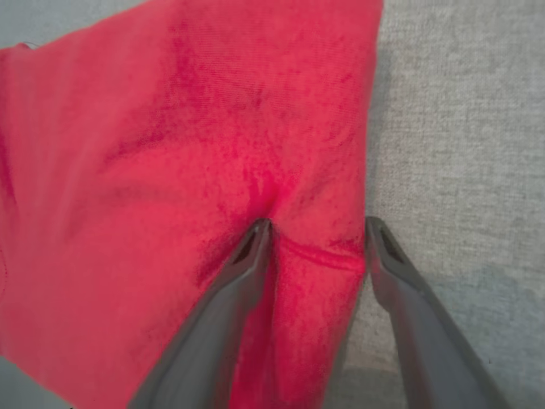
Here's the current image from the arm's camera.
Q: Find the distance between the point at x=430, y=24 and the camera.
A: 93 mm
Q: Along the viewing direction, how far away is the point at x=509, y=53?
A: 79 mm
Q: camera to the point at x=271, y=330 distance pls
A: 101 mm
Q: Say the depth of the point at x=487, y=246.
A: 76 mm
